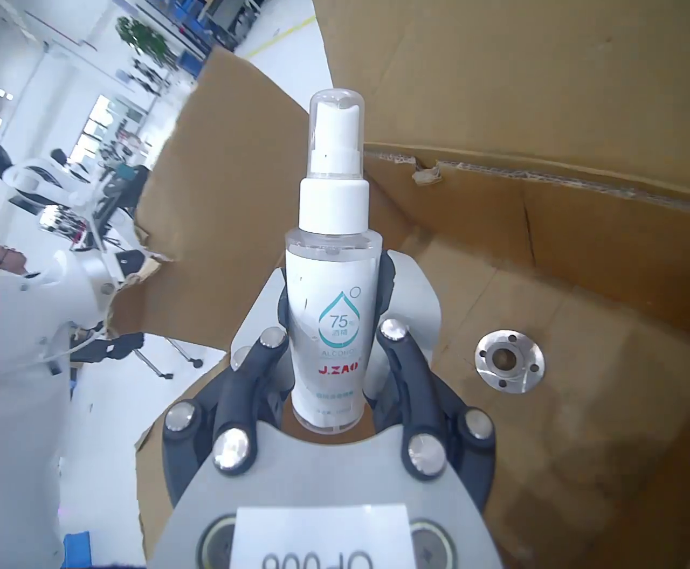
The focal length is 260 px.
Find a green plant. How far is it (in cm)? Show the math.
Pixel: (143, 40)
Opposite edges: (117, 20), (177, 64)
Size in pixels = √((177 − 117)² + (64 − 20)²) = 74 px
Real size ≈ 107.3 cm
Depth = focal length × real size / size in pixels = 260 × 107.3 / 74 = 377.0 cm
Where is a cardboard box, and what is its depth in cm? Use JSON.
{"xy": [539, 226], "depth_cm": 16.4}
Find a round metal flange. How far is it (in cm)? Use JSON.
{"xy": [509, 361], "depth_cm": 22.8}
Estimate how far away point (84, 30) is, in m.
3.988
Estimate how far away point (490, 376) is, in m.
0.234
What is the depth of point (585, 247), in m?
0.153
